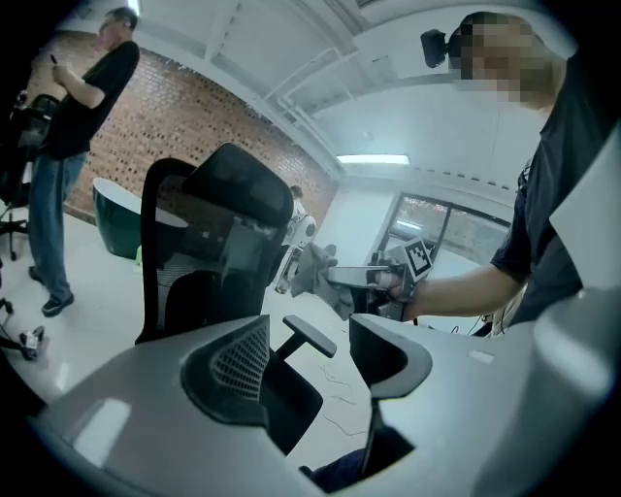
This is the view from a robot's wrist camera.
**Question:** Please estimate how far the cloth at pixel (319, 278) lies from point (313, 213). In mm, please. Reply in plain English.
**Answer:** Just about 3104 mm.

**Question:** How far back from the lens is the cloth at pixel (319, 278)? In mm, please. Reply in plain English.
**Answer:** Approximately 208 mm.

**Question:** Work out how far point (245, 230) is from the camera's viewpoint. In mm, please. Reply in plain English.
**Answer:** Point (245, 230) sits about 473 mm away.

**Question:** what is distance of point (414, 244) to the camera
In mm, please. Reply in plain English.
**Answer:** Close to 219 mm.

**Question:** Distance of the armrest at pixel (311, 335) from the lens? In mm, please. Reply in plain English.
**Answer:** It's 511 mm away.

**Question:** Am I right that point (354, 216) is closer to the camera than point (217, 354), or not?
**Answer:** nope

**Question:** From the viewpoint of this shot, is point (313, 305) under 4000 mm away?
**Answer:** yep

